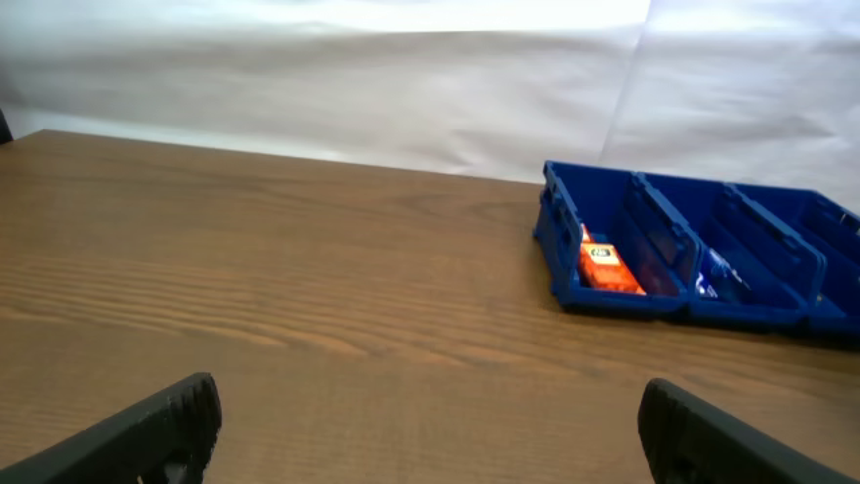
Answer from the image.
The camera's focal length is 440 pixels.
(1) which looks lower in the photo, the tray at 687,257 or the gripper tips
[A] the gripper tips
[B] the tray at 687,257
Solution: [A]
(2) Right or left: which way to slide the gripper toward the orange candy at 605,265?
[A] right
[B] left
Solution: [A]
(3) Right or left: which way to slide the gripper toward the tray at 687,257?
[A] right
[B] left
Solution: [A]
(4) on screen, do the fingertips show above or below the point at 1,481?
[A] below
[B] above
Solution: [B]
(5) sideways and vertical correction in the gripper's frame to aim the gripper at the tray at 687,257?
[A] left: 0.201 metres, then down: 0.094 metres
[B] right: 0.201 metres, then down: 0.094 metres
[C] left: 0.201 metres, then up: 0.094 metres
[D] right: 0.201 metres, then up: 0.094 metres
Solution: [B]
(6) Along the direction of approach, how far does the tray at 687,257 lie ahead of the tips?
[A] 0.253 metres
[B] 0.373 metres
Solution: [A]
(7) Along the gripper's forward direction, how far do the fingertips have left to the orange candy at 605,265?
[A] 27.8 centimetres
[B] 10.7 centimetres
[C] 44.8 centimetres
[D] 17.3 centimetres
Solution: [A]
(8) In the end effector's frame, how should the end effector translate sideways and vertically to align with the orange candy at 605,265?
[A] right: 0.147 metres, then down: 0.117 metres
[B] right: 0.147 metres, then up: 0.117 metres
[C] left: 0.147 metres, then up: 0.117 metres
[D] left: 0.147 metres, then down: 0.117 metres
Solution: [A]
